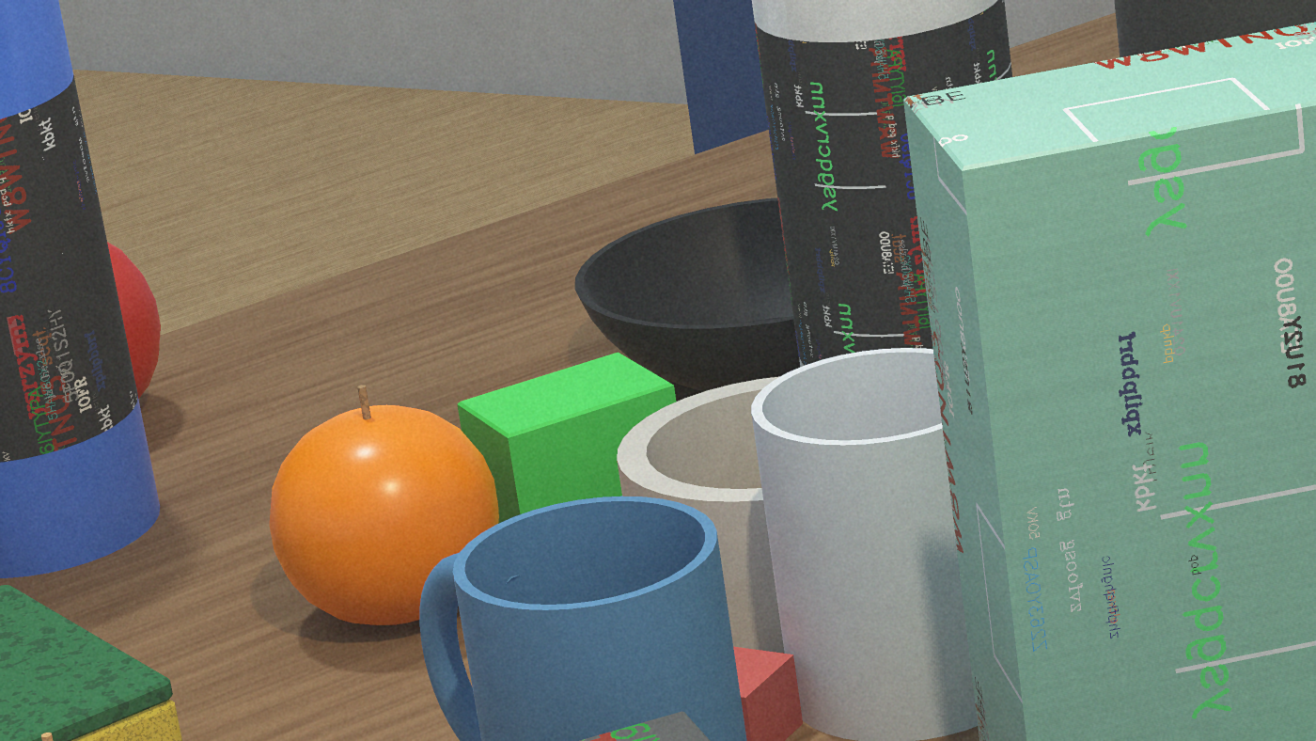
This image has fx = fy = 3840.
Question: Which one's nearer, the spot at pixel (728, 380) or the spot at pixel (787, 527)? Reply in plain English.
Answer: Looks like the spot at pixel (787, 527).

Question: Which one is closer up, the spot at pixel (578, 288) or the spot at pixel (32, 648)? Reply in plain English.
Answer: The nearer one is the spot at pixel (32, 648).

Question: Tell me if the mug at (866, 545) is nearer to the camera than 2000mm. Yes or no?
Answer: Yes.

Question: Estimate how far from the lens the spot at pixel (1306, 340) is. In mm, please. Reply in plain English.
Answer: 872mm or so.

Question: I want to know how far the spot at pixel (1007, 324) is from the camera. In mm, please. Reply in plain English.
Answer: Somewhere near 859mm.

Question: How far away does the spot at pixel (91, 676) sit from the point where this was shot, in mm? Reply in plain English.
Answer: Its depth is about 1053mm.

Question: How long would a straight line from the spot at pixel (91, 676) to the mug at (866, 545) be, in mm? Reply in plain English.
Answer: Estimated: 216mm.

